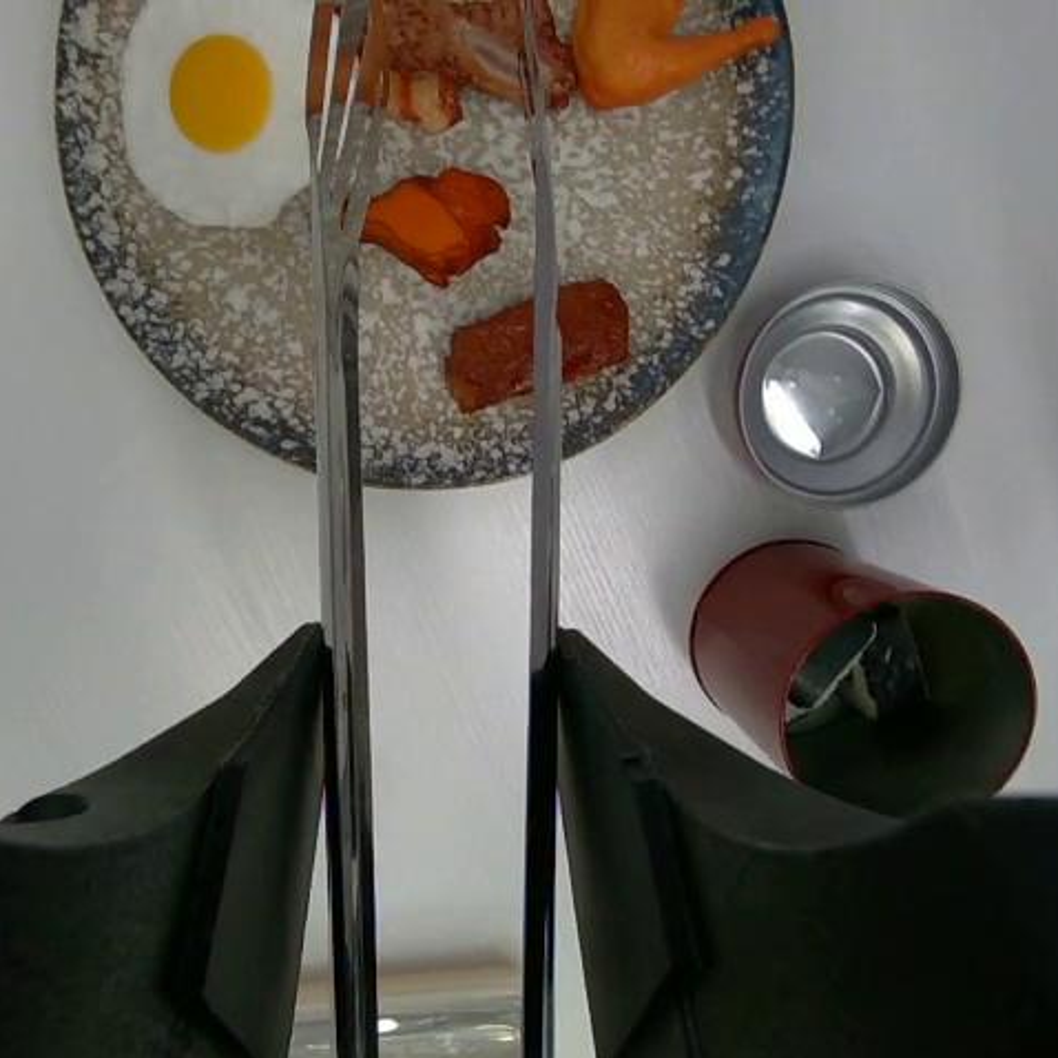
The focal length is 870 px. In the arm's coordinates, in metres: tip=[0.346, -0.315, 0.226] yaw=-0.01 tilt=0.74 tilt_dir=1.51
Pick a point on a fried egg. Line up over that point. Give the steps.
Fried egg: pixel (215, 67)
Going straight down, the gripper lands at: (429, 521)
Offset right in the picture ~ -0.078 m
Offset up in the picture ~ 0.165 m
Picture right, in the arm's axes = (cos(yaw), sin(yaw)) = (cos(-0.01), sin(-0.01)) = (1.000, -0.010)
Picture up, in the arm's axes = (-sin(yaw), cos(yaw)) = (0.010, 1.000)
Move = offset right * picture right + offset up * picture up = -0.078 * (1.000, -0.010) + 0.165 * (0.010, 1.000) = (-0.076, 0.166) m
Target = tip + move = (0.346, -0.315) + (-0.076, 0.166) = (0.270, -0.149) m
Distance to move = sqrt((-0.076)**2 + 0.166**2) = 0.183 m
Lined up before the move (within 0.02 m)? 0.183 >= 0.02, so no
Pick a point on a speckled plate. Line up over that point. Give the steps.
Speckled plate: pixel (671, 182)
Going straight down, the gripper lands at: (429, 521)
Offset right in the picture ~ 0.093 m
Offset up in the picture ~ 0.135 m
Picture right, in the arm's axes = (cos(yaw), sin(yaw)) = (cos(-0.01), sin(-0.01)) = (1.000, -0.010)
Picture up, in the arm's axes = (-sin(yaw), cos(yaw)) = (0.010, 1.000)
Move = offset right * picture right + offset up * picture up = 0.093 * (1.000, -0.010) + 0.135 * (0.010, 1.000) = (0.094, 0.134) m
Target = tip + move = (0.346, -0.315) + (0.094, 0.134) = (0.440, -0.181) m
Distance to move = sqrt(0.094**2 + 0.134**2) = 0.164 m
Lined up before the move (within 0.02 m)? 0.164 >= 0.02, so no
